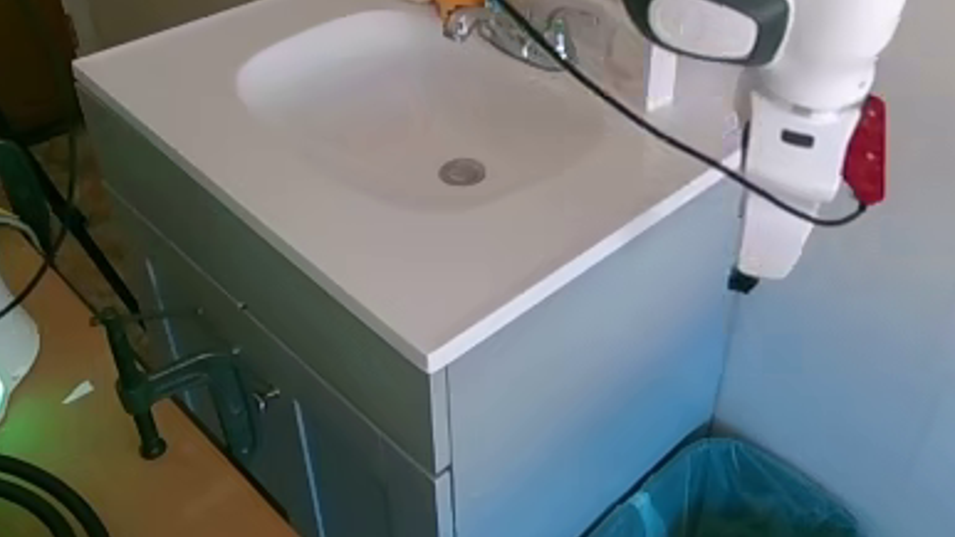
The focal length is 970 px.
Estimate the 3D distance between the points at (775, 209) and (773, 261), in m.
0.043
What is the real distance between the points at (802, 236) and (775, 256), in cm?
2.6
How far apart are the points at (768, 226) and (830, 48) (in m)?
0.127
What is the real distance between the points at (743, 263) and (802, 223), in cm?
5.5
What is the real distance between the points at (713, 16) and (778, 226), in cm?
15.3
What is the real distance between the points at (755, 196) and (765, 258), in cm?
4.9
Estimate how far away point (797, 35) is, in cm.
60.7
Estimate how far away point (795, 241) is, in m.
0.656
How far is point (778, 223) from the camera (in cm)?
65.2
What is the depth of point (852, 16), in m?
0.585
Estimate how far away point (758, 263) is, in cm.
67.7
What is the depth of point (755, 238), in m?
0.663
